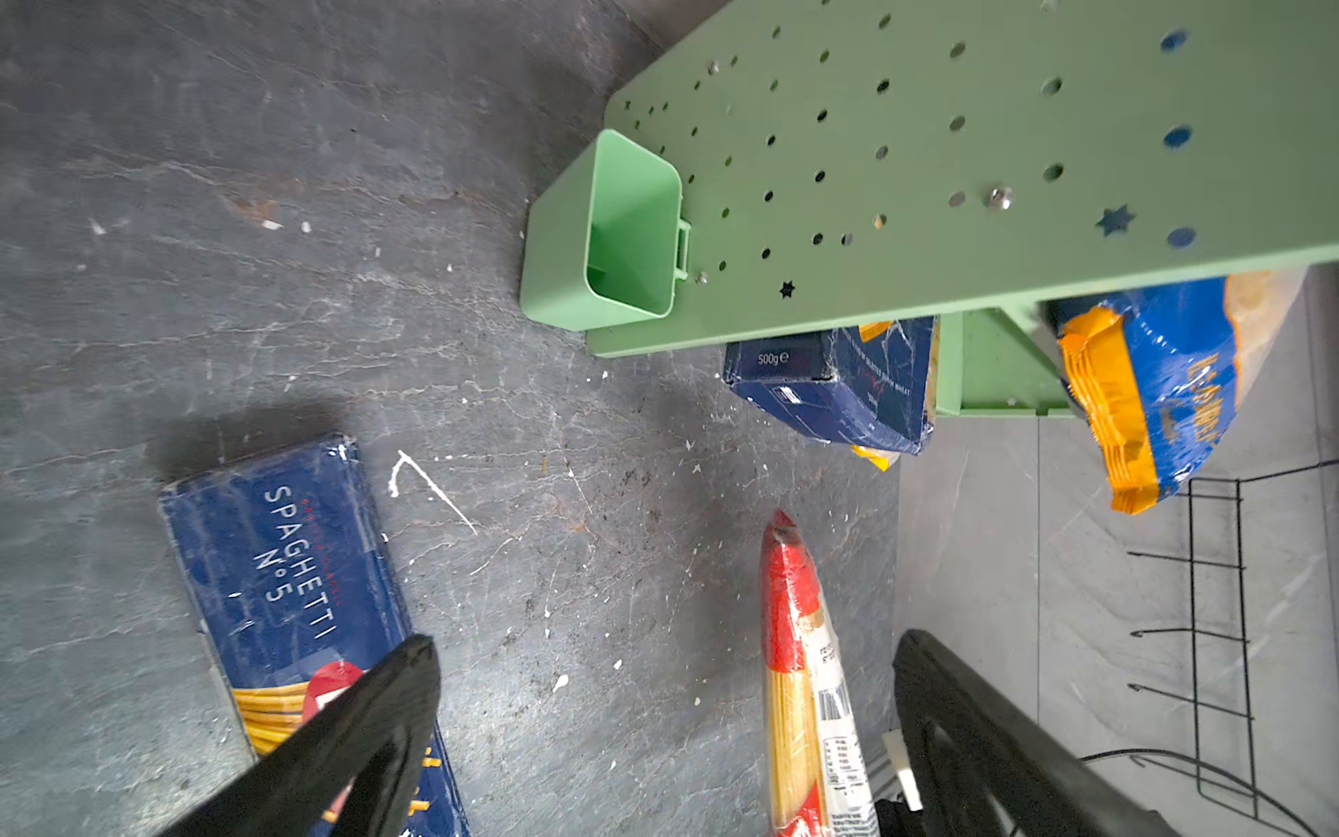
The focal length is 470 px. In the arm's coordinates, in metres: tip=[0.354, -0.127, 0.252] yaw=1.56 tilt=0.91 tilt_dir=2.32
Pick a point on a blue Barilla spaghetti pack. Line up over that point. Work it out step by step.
Blue Barilla spaghetti pack: pixel (289, 579)
Spot straight below the gripper: (380, 529)
Error right in the picture: about -0.042 m
Error up in the picture: about -0.013 m
Picture right, in the arm's axes = (cos(yaw), sin(yaw)) = (cos(1.56), sin(1.56)) = (0.011, 1.000)
Picture up, in the arm's axes = (-sin(yaw), cos(yaw)) = (-1.000, 0.011)
Move = error right * picture right + error up * picture up = -0.042 * (0.011, 1.000) + (-0.013) * (-1.000, 0.011) = (0.013, -0.042) m
New position = tip + move = (0.354, -0.127) + (0.013, -0.042) = (0.367, -0.169) m
Length of the move = sqrt(0.013^2 + (-0.042)^2) = 0.044 m
Already lined up (within 0.02 m)? 0.044 >= 0.02, so no
